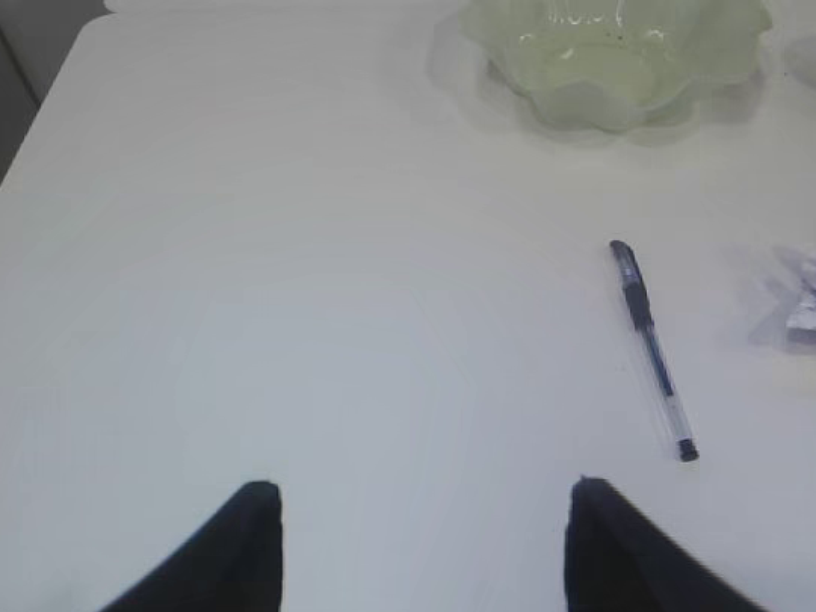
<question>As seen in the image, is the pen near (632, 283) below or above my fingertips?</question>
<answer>Above</answer>
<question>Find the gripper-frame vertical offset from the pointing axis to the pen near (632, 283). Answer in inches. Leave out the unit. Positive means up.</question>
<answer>-2</answer>
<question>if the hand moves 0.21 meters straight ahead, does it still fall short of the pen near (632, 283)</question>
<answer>Yes</answer>
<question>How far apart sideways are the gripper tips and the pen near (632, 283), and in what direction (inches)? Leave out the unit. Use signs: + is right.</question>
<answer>5</answer>
